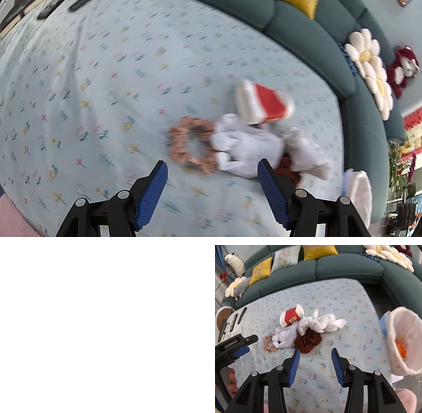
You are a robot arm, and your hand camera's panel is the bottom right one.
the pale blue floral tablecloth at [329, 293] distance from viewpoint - 36.1 centimetres
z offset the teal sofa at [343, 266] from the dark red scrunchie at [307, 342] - 38.3 centimetres
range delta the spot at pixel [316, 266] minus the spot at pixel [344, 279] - 30.6 centimetres
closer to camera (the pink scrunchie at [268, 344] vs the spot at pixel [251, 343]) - the spot at pixel [251, 343]
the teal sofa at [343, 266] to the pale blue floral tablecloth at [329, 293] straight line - 51.7 centimetres
